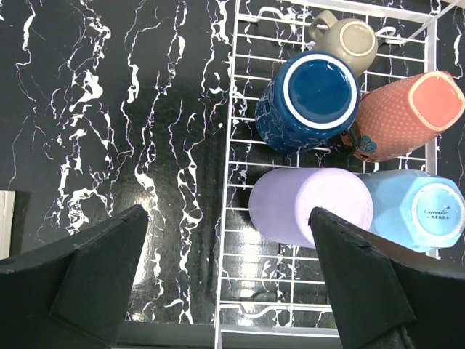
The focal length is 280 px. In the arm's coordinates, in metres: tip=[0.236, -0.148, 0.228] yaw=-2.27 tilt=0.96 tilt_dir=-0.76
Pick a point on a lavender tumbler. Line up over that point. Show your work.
Lavender tumbler: pixel (285, 196)
Going straight down, the gripper lands at: (214, 207)
Gap right in the picture ≈ 0.049 m
Gap up in the picture ≈ 0.011 m
Picture right, in the arm's axes = (cos(yaw), sin(yaw)) = (cos(-2.27), sin(-2.27)) = (-0.644, -0.765)
Picture up, in the arm's axes = (-sin(yaw), cos(yaw)) = (0.765, -0.644)
Move = gap right × picture right + gap up × picture up = 0.049 × (-0.644, -0.765) + 0.011 × (0.765, -0.644) = (-0.023, -0.045) m
Goal = tip + move = (0.236, -0.148) + (-0.023, -0.045) = (0.213, -0.193) m
Length of the move = √((-0.023)² + (-0.045)²) = 0.051 m
Lined up already (within 0.02 m)? 0.051 ≥ 0.02, so no
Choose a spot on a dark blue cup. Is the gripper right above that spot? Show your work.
Dark blue cup: pixel (309, 102)
Going straight down, the gripper lands at: (214, 207)
Gap right in the picture ≈ 0.078 m
Gap up in the picture ≈ 0.098 m
Picture right, in the arm's axes = (cos(yaw), sin(yaw)) = (cos(-2.27), sin(-2.27)) = (-0.644, -0.765)
Picture up, in the arm's axes = (-sin(yaw), cos(yaw)) = (0.765, -0.644)
Move = gap right × picture right + gap up × picture up = 0.078 × (-0.644, -0.765) + 0.098 × (0.765, -0.644) = (0.025, -0.123) m
Goal = tip + move = (0.236, -0.148) + (0.025, -0.123) = (0.261, -0.271) m
Length of the move = √(0.025² + (-0.123)²) = 0.126 m
Lined up (within 0.02 m)? 0.126 ≥ 0.02, so no
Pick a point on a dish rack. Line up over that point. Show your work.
Dish rack: pixel (262, 285)
Going straight down, the gripper lands at: (214, 207)
Gap right in the picture ≈ 0.064 m
Gap up in the picture ≈ -0.099 m
Picture right, in the arm's axes = (cos(yaw), sin(yaw)) = (cos(-2.27), sin(-2.27)) = (-0.644, -0.765)
Picture up, in the arm's axes = (-sin(yaw), cos(yaw)) = (0.765, -0.644)
Move = gap right × picture right + gap up × picture up = 0.064 × (-0.644, -0.765) + (-0.099) × (0.765, -0.644) = (-0.117, 0.015) m
Goal = tip + move = (0.236, -0.148) + (-0.117, 0.015) = (0.119, -0.133) m
Length of the move = √((-0.117)² + 0.015²) = 0.118 m
Lined up already (within 0.02 m)? 0.118 ≥ 0.02, so no
